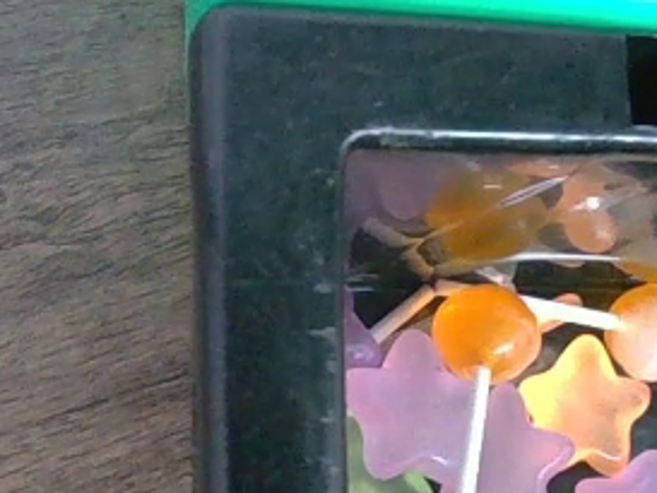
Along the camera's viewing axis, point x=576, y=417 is 0.140 metres out.
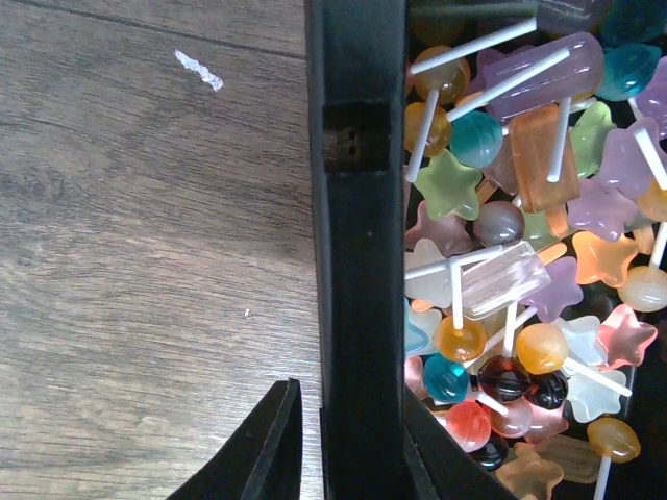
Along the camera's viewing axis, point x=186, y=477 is 0.141 metres out.
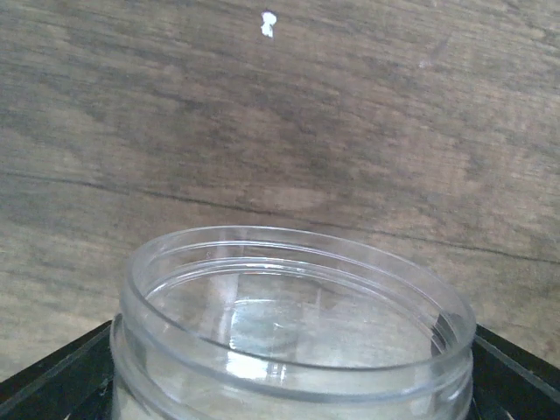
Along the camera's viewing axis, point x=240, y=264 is 0.122 metres out.
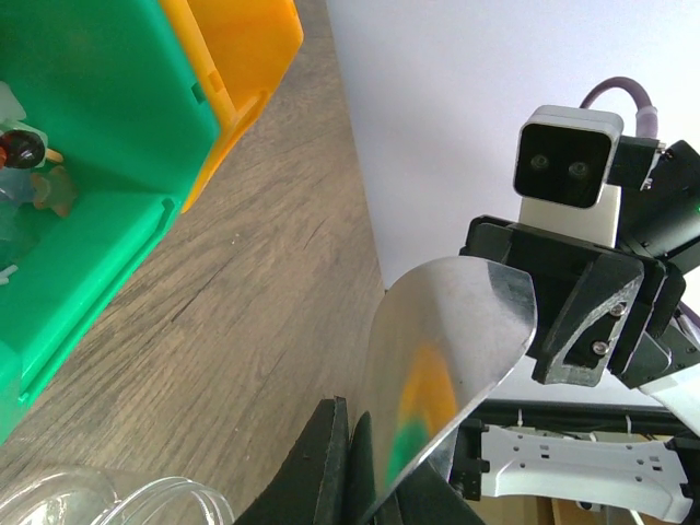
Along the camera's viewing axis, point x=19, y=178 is 0.164 metres out.
